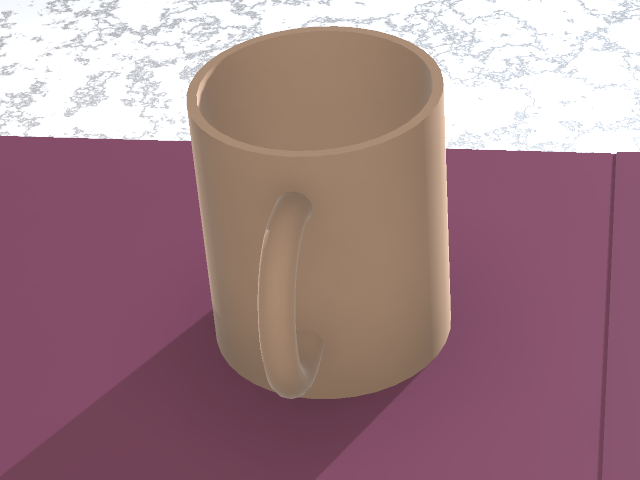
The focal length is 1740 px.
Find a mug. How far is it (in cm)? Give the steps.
Location: (324, 206)
Edges: (312, 27), (326, 398)
Apparent size = sqrt((326 - 312)^2 + (398 - 27)^2) = 371 px
Actual size: about 11.1 cm
Distance = focal length * actual size / apparent size = 1740 * 11.1 / 371 = 52.1 cm
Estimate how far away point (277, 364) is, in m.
0.463
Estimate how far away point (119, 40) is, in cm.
356.3
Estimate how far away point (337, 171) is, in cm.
47.1
